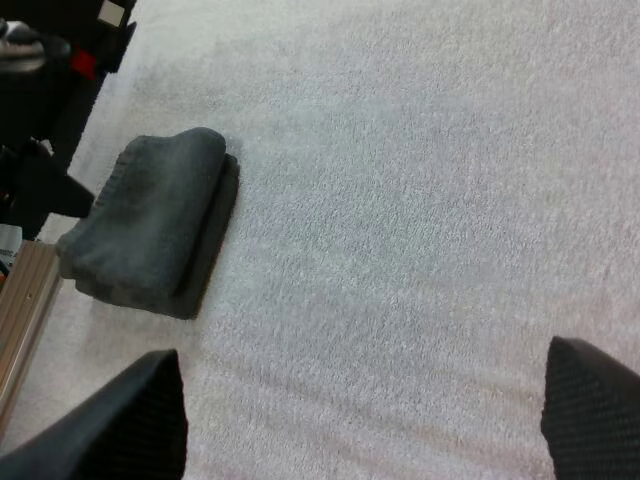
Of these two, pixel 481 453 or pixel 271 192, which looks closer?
pixel 481 453

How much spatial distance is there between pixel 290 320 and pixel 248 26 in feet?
1.13

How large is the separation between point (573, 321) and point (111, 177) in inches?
17.28

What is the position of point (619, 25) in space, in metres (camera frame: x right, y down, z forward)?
(0.209, -0.160, 0.439)

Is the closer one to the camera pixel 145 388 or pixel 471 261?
pixel 145 388

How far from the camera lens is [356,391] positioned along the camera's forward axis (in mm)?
439

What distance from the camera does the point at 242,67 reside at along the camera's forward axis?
0.64 meters

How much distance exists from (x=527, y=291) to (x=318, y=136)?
0.784ft

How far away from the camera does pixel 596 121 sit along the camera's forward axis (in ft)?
1.39

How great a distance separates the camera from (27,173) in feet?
1.43

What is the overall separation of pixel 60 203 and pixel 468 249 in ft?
1.02

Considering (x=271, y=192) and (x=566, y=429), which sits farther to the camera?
(x=271, y=192)

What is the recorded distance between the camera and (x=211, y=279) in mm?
549

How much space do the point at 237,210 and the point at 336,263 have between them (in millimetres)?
129

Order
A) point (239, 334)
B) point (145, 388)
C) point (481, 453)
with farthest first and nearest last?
point (239, 334) → point (481, 453) → point (145, 388)

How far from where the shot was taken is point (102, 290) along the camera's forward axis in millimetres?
565

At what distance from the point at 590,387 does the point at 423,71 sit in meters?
0.46

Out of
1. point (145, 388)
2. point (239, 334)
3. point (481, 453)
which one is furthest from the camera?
point (239, 334)

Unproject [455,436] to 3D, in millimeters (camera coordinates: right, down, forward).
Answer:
(82, 120, 394)

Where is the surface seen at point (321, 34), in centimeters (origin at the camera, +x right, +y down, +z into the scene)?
(-0.5, -20.9, 59.3)

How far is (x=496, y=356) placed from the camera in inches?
15.69

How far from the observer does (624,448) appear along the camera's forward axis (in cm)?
8.7

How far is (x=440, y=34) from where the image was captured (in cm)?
51.8
